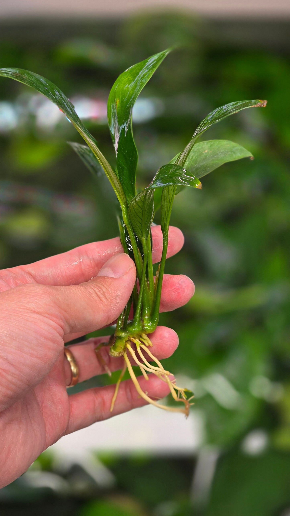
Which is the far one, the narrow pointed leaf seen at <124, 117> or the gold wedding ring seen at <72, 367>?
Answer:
the gold wedding ring
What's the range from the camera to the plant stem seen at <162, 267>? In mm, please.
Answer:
approx. 258 mm
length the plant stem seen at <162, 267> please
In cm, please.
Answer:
approx. 7.3 cm
